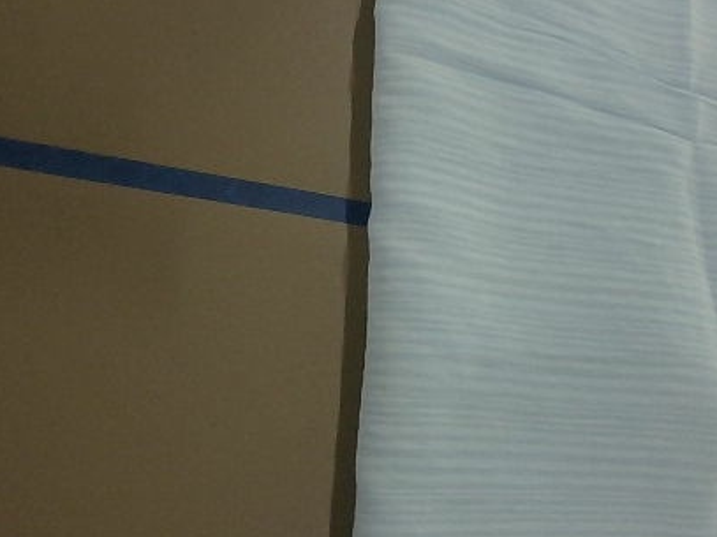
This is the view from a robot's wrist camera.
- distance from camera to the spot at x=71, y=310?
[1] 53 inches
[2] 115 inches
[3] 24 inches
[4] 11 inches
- 4
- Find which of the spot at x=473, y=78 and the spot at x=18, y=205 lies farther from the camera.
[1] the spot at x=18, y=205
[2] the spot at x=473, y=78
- 2
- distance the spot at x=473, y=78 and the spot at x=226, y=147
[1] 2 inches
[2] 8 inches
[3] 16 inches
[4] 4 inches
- 4
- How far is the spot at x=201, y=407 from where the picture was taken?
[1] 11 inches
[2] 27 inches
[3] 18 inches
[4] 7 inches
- 1
